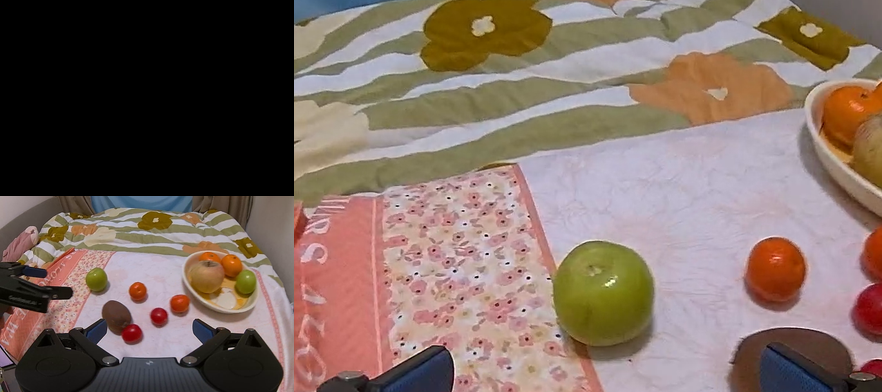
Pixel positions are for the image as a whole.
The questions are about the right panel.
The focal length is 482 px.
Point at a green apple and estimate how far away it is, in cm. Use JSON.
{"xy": [604, 292], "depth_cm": 23.1}
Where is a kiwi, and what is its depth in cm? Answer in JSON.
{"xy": [816, 343], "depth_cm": 21.8}
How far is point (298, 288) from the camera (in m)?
0.25
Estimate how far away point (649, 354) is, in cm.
25.4
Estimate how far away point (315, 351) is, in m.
0.23
